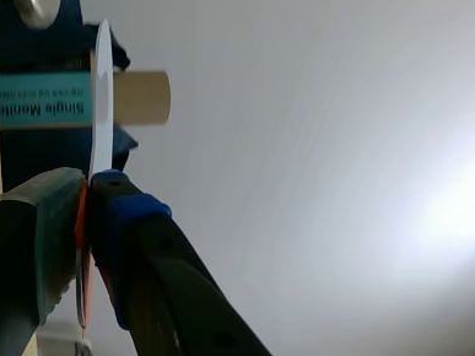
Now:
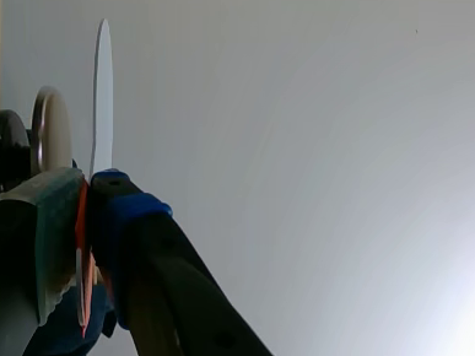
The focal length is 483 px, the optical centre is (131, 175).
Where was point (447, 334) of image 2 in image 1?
[450, 180]
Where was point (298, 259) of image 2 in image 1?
[312, 105]
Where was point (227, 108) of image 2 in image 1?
out of view
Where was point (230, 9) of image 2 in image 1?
out of view
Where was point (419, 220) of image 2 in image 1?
[444, 64]
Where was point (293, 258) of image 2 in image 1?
[307, 103]
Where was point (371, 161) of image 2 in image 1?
out of view
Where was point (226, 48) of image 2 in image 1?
out of view
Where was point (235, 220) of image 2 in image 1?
[248, 63]
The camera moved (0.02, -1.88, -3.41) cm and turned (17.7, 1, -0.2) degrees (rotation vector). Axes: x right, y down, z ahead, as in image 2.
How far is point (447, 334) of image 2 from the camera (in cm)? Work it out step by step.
Match in image 1: (450, 180)
Lens distortion: too large to triangulate
Depth: about 146.5 cm
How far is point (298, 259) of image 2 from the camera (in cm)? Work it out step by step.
Match in image 1: (312, 105)
Lens distortion: small
Without the rotation = (312, 105) rotated by (-17.7, -1, 0.2) degrees = (303, 256)
Parallax in x = 303 - 298 = 5 px, too small to triangulate
Depth: about 131.5 cm
